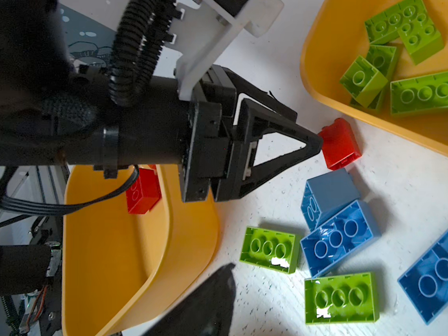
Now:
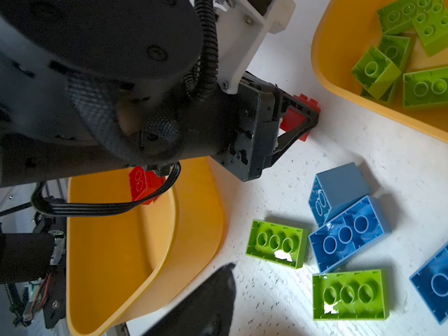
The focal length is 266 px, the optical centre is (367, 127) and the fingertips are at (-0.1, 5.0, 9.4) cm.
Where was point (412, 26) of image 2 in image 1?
[398, 36]
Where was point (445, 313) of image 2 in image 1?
[431, 314]
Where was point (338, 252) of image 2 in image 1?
[329, 256]
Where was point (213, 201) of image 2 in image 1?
[208, 207]
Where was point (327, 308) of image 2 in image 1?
[319, 312]
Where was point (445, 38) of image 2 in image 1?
[429, 47]
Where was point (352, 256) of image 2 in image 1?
[343, 259]
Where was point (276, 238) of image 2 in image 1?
[269, 243]
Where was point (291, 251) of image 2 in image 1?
[284, 256]
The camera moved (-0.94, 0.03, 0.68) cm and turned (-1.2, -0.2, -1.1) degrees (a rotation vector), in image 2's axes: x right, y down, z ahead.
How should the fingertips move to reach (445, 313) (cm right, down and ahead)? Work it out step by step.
Same point in image 1: (431, 314)
Lens distortion: small
Without the rotation = (431, 314) rotated by (1.2, 0.2, 1.1) degrees = (428, 307)
Shift in x = 428 - 445 = -17 px
Pixels from centre = 428 - 367 = 61 px
Depth = (focal length * move right - pixels from centre * move ahead) / shift = (266 * (-0.94) - 61 * 0.68) / (-17) = (-250.04 - 41.48) / (-17) = -291.52 / (-17) = 17.1 cm
Right of the camera: about 5.0 cm
Down from the camera: about 11.2 cm
From the fingertips = (right, down, depth) - fingertips = (5.0, 11.2, 17.1) - (-0.1, 5.0, 9.4) = (5.1, 6.2, 7.7) cm
Would closing now pinch that exact spot? no
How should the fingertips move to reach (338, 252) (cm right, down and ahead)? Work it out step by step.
Same point in image 1: (329, 256)
Lens distortion: small
Without the rotation = (329, 256) rotated by (1.2, 0.2, 1.1) degrees = (328, 248)
Shift in x = 328 - 338 = -10 px
Pixels from centre = 328 - 367 = -39 px
Depth = (focal length * move right - pixels from centre * move ahead) / shift = (266 * (-0.94) - (-39) * 0.68) / (-10) = (-250.04 - (-26.52)) / (-10) = -223.52 / (-10) = 22.4 cm
Right of the camera: about -2.5 cm
Down from the camera: about 9.9 cm
From the fingertips = (right, down, depth) - fingertips = (-2.5, 9.9, 22.4) - (-0.1, 5.0, 9.4) = (-2.4, 4.9, 13.0) cm
Would closing now pinch that exact spot? no
